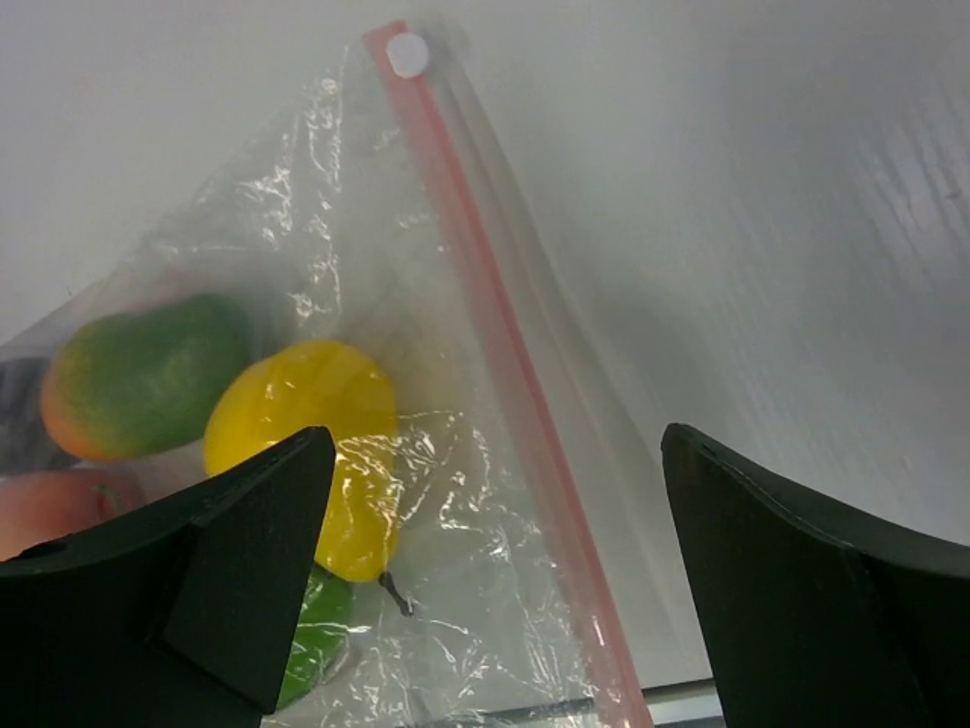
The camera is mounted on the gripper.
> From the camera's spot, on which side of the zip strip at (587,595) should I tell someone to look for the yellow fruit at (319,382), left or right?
left
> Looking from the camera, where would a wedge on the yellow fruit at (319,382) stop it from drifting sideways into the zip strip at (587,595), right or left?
right
